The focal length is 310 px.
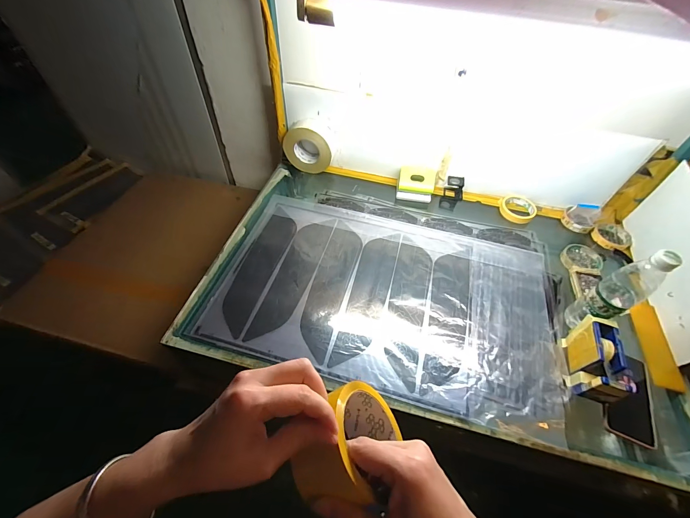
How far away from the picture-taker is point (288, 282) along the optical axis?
2.266 feet

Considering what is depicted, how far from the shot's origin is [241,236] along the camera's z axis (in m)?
0.782

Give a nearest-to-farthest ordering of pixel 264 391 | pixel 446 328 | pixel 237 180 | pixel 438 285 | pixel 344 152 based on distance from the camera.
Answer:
pixel 264 391 < pixel 446 328 < pixel 438 285 < pixel 344 152 < pixel 237 180

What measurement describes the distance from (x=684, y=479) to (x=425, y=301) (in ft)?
1.641

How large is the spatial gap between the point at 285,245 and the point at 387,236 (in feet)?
0.851

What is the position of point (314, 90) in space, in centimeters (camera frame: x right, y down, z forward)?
(-8.2, -45.1, 82.1)

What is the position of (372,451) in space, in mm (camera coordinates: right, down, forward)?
(20, 141, 225)

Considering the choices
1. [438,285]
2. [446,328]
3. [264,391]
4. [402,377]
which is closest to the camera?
[264,391]

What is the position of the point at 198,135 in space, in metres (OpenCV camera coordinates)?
(-0.559, -0.471, 1.170)

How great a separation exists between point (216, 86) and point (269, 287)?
0.687 metres

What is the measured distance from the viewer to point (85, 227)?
1.074m

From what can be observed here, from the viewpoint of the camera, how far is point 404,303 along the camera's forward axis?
0.666m

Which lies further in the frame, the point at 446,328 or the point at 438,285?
the point at 438,285

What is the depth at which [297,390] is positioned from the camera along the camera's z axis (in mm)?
217

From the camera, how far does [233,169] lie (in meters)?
1.192

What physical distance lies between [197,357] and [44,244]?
928 millimetres

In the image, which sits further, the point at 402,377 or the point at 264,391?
the point at 402,377

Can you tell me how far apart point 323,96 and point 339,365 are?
69.3 cm

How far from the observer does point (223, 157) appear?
1167 mm

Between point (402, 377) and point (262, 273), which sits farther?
point (262, 273)

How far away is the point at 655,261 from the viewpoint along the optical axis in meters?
0.498

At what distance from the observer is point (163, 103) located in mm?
1079

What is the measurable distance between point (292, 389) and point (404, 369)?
1.351ft
